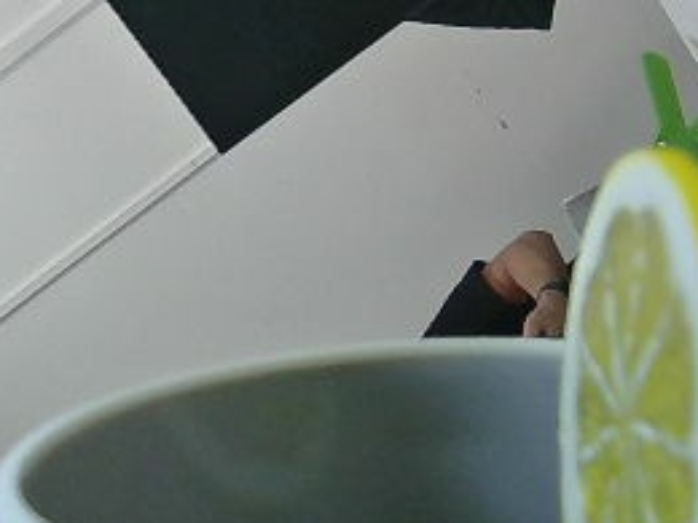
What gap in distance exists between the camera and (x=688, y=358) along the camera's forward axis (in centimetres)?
12.4

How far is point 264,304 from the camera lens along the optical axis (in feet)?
9.330

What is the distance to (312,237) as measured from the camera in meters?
2.812

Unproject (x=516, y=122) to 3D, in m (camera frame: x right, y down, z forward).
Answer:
(0.380, -0.317, 2.810)

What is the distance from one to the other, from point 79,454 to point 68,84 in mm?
2571

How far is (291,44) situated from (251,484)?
577 mm

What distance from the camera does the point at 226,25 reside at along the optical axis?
71.6 centimetres

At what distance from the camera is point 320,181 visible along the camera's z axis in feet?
9.108

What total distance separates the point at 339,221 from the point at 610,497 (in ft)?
8.779

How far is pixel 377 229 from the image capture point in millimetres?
2834

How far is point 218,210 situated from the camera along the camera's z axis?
2.758m

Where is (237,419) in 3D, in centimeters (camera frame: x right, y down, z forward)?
(-1.4, 2.0, 15.8)

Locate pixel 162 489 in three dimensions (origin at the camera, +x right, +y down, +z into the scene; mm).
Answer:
(-23, 28, 152)

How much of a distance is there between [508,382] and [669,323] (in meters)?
0.038

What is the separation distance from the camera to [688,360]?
0.124m

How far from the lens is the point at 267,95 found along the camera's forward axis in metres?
0.718

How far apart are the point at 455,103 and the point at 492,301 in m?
0.810

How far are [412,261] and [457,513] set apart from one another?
8.879 ft
